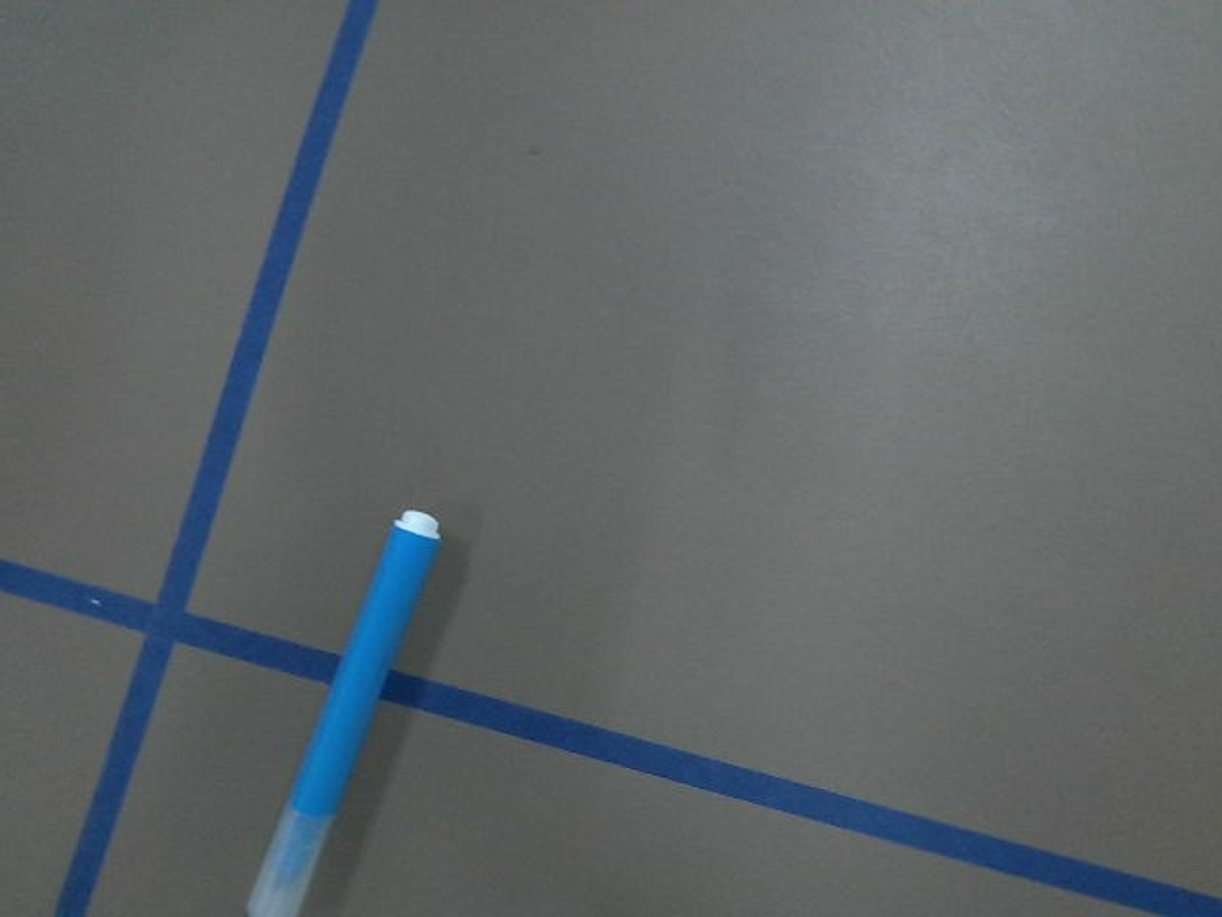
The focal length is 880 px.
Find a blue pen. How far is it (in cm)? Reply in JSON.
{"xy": [281, 883], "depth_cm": 27.2}
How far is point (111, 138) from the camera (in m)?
0.307
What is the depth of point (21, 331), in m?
0.296
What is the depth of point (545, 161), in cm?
30.9
